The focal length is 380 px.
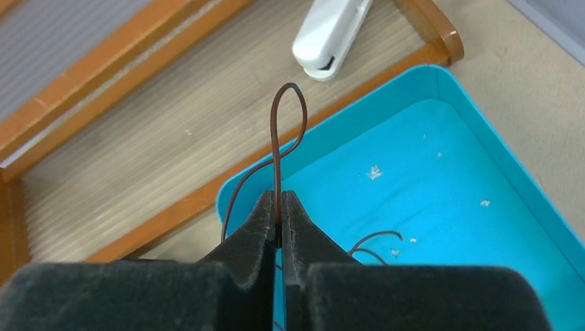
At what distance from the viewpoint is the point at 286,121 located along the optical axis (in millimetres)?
334

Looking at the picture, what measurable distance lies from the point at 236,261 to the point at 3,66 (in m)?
0.344

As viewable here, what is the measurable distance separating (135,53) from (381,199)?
0.195 metres

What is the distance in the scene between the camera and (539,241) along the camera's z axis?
9.42 inches

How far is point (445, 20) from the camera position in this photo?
0.265 m

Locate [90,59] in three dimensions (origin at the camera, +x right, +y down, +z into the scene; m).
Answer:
(-0.117, -0.061, 0.211)

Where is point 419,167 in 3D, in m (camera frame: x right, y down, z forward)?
(0.094, 0.002, 0.280)

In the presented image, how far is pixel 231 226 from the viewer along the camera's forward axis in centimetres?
28.2

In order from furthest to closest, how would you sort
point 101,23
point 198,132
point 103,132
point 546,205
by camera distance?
point 103,132
point 198,132
point 101,23
point 546,205

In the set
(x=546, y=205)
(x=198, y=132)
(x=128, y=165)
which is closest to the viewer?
(x=546, y=205)

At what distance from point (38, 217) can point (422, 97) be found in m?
0.437

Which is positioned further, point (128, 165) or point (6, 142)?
point (128, 165)

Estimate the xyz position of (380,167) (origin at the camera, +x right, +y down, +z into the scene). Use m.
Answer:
(0.068, 0.002, 0.291)

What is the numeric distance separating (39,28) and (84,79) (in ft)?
0.455

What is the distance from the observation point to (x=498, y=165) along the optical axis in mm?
256

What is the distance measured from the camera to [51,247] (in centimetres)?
40.8

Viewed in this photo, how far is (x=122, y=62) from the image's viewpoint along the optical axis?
20.9 centimetres

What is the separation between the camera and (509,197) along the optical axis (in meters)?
0.252

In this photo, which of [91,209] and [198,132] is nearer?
[198,132]

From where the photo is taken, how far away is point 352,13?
288mm

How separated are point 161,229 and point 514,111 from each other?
0.297 m

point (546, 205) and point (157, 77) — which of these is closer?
point (546, 205)

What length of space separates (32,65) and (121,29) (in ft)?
0.542
